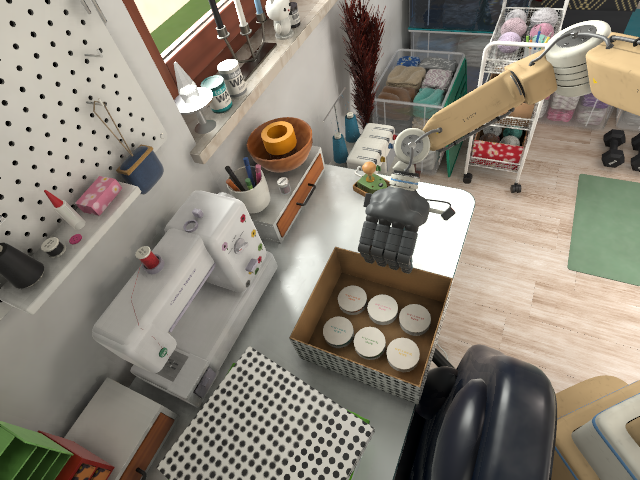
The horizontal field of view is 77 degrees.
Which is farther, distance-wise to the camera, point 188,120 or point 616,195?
point 616,195

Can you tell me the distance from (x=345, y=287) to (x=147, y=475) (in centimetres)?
59.0

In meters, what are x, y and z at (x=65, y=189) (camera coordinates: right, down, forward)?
(-0.453, -0.090, 0.721)

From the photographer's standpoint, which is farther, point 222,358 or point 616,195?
point 616,195

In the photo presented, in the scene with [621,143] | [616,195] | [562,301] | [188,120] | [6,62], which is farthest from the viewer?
[621,143]

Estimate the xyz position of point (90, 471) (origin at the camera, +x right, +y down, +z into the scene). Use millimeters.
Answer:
(-410, 413, 723)

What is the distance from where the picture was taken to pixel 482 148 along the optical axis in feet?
6.54

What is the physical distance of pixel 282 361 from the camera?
949 mm

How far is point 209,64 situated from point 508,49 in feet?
4.12

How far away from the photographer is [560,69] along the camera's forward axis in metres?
0.72

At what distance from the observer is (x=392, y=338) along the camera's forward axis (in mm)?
935

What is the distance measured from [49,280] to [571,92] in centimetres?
95.9

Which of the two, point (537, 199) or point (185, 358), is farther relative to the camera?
point (537, 199)

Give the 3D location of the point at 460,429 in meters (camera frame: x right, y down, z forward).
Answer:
(0.179, 0.242, 0.517)

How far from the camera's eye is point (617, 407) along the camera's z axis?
0.87 meters

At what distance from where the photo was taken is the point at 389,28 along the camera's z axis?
213.1 centimetres

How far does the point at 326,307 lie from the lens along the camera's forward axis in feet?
3.32

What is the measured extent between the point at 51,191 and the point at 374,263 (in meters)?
0.66

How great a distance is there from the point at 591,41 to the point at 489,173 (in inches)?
61.90

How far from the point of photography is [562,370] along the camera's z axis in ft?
5.03

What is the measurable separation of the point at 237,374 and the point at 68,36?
0.66 m

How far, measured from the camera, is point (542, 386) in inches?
19.61

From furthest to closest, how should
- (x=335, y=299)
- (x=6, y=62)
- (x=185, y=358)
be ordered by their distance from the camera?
(x=335, y=299) > (x=185, y=358) > (x=6, y=62)
